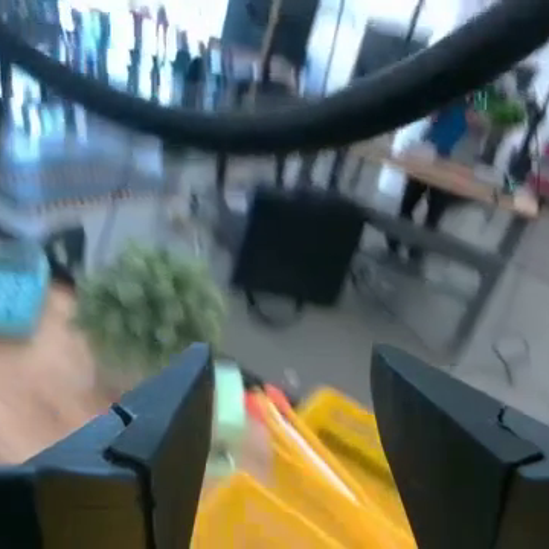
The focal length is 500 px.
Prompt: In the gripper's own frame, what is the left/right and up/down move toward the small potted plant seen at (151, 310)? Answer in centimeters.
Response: 10.1 cm to the left, then 12.5 cm down

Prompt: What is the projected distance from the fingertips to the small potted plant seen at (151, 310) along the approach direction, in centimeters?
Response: 30.5 cm

